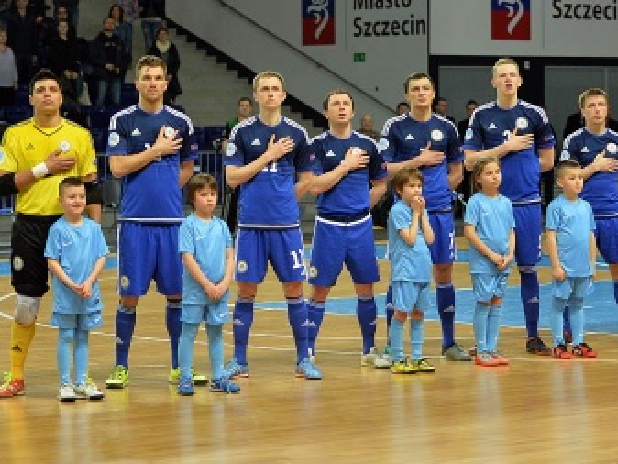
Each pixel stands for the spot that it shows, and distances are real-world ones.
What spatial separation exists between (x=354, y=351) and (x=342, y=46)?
1851 centimetres

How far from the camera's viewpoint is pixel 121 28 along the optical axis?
33343mm

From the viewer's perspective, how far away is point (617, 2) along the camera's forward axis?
35.8 meters

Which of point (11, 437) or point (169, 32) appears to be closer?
point (11, 437)

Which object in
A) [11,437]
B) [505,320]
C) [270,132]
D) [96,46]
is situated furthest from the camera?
[96,46]

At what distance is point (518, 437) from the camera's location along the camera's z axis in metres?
11.7

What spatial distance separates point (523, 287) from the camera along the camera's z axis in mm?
16107

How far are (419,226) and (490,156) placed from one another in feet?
3.18

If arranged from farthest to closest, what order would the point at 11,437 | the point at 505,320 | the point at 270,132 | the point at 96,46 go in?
the point at 96,46
the point at 505,320
the point at 270,132
the point at 11,437

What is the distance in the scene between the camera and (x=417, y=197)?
14.8 m

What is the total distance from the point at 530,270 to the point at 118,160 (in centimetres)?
390

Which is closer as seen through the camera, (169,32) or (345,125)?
(345,125)

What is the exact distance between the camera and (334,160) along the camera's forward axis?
14.9 meters

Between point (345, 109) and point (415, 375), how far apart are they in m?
2.15

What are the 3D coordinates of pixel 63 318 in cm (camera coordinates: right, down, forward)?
(-173, 61, 1341)

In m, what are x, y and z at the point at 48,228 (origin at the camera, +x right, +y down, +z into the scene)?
(-1.87, -0.03, 13.69)

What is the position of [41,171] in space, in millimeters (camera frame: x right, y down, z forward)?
(-1887, -427, 13419)

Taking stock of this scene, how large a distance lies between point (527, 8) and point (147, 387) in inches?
852

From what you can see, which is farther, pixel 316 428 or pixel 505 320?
pixel 505 320

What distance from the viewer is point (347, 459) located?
1101 centimetres

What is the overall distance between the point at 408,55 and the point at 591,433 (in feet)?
73.2

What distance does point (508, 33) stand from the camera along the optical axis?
34.6m

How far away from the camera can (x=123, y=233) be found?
14.2 metres
